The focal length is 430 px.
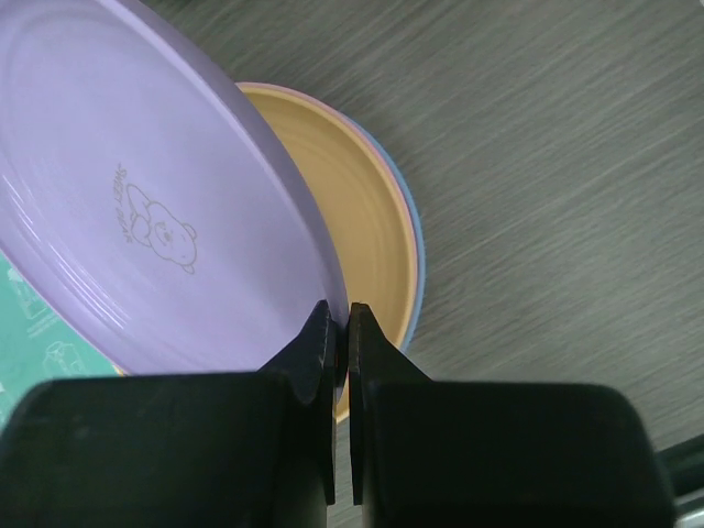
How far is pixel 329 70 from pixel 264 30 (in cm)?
5.4

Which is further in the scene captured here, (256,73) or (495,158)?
(256,73)

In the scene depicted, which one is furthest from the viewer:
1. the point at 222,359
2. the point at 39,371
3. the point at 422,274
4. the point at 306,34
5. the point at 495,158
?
the point at 39,371

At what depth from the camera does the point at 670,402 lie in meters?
0.238

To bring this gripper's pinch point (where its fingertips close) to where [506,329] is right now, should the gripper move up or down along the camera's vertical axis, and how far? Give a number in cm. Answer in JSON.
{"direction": "down", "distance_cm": 2.1}

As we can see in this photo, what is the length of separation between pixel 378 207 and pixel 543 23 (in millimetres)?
141

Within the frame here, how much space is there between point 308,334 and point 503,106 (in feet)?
0.661

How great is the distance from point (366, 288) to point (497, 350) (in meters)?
0.088

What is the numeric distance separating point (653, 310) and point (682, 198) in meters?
0.063

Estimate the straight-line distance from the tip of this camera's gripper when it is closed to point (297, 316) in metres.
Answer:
0.019

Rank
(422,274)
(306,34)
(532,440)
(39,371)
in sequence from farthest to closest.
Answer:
1. (39,371)
2. (306,34)
3. (422,274)
4. (532,440)

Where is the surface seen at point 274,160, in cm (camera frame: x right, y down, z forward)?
(-2.1, -2.7, 11.3)

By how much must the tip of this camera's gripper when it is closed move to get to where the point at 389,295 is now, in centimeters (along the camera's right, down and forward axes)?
(2.3, 0.0, 9.1)

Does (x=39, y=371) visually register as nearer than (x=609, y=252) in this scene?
No

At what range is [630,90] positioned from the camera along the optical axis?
0.233m

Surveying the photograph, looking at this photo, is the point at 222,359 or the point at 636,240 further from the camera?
the point at 636,240

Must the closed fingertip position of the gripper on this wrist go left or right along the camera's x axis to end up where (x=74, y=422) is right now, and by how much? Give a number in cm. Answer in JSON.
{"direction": "left", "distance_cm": 1.8}

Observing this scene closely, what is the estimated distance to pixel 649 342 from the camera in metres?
0.239

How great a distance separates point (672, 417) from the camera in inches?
9.39

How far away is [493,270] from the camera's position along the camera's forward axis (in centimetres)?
25.6

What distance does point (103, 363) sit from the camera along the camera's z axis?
32.7cm

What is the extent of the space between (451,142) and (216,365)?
0.593 ft

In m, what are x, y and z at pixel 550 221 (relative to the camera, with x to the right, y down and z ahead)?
(0.113, -0.024, 0.247)

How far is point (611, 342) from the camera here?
24.4 cm

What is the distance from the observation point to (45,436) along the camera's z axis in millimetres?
31

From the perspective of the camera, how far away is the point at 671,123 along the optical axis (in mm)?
229

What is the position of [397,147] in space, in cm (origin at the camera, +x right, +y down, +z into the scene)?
(2.7, -7.1, 26.5)
